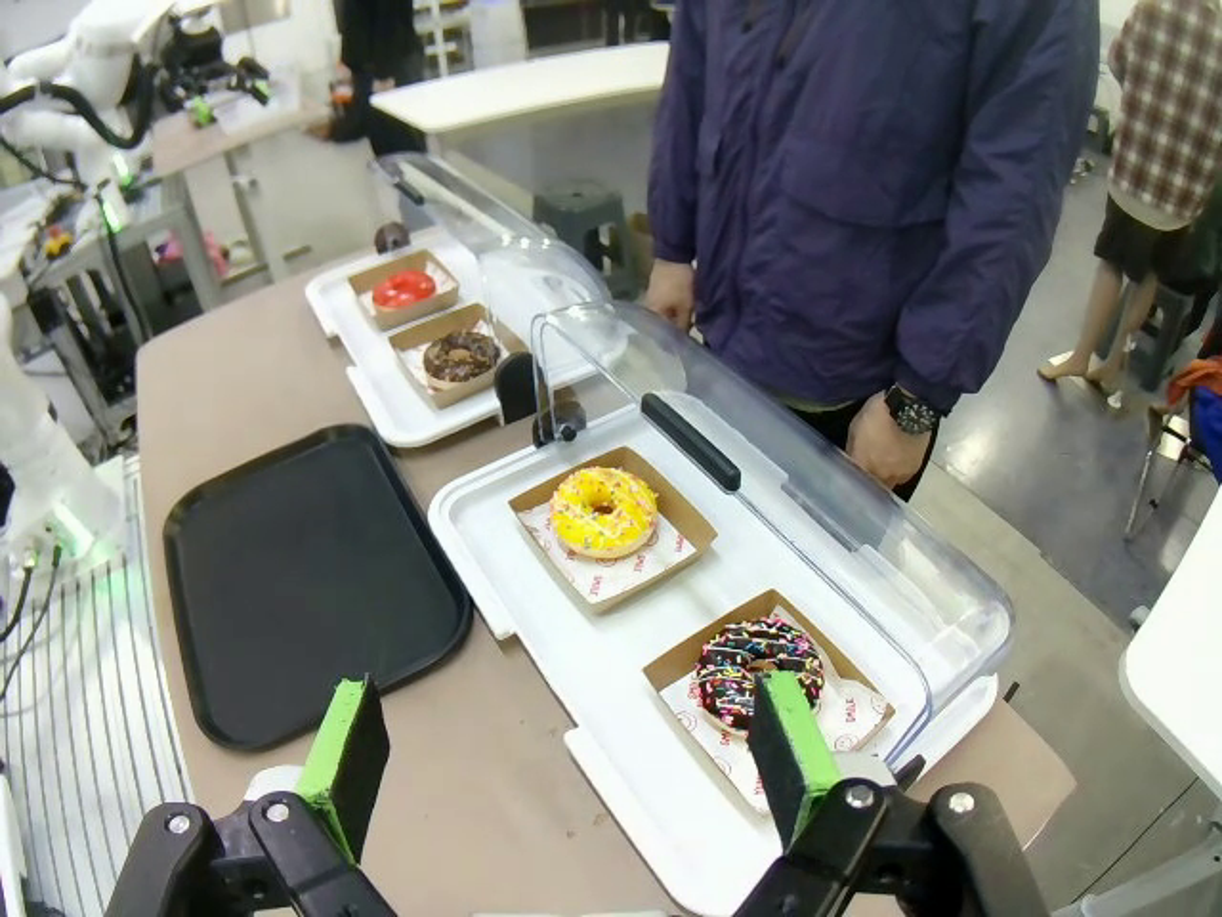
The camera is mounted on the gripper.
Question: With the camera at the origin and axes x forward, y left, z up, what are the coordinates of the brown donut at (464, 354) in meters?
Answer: (0.779, 0.170, 0.136)

